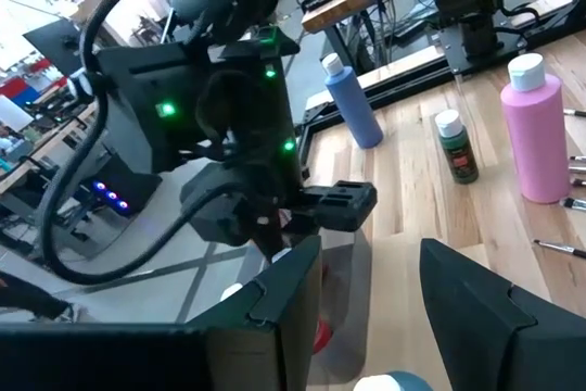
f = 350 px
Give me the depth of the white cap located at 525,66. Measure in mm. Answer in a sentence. The camera is 300 mm from the white cap located at 525,66.
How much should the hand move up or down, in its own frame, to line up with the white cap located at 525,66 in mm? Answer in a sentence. It's 60 mm up.
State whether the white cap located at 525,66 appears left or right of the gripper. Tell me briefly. Right, that's it.
